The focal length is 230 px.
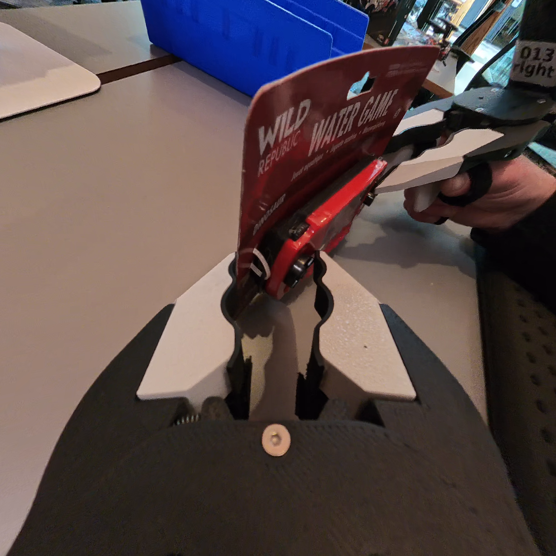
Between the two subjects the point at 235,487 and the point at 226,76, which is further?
the point at 226,76

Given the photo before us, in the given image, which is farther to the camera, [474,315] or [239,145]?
[239,145]

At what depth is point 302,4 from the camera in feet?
1.298

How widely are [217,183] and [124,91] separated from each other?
17.6 cm

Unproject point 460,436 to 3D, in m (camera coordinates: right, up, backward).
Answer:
(0.042, -0.036, -0.053)

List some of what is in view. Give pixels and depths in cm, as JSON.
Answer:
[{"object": "blue bin", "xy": [240, 45], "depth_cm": 30.5}, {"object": "red carded toy", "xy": [325, 168], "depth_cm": 13.5}, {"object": "grey table", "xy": [120, 210], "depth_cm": 19.6}]

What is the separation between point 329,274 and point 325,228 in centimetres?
3.9

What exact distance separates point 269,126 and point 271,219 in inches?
1.83

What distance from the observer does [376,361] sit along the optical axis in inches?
2.74

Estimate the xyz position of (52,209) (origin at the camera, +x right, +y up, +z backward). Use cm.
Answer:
(-17.4, 5.3, -18.1)

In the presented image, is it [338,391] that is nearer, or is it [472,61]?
[338,391]

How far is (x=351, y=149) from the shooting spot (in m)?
0.147

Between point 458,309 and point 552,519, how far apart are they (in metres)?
0.158

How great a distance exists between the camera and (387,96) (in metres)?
0.134

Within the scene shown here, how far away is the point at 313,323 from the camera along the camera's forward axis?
7.64 inches

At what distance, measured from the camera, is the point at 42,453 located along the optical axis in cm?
11.6

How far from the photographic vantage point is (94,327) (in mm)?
149

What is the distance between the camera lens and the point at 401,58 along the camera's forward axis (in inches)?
4.66
